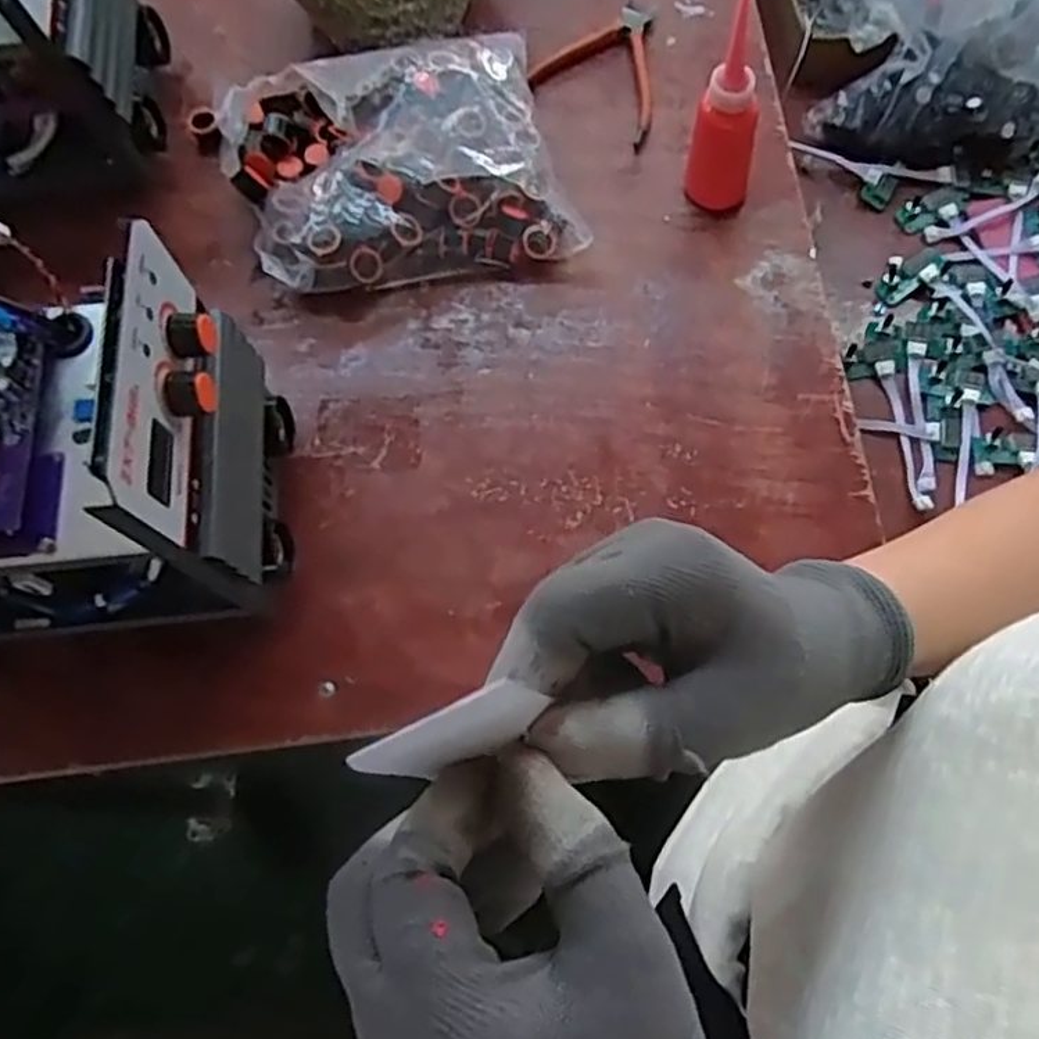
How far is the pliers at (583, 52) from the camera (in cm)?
67.8
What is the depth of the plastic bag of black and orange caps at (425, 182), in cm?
62.1
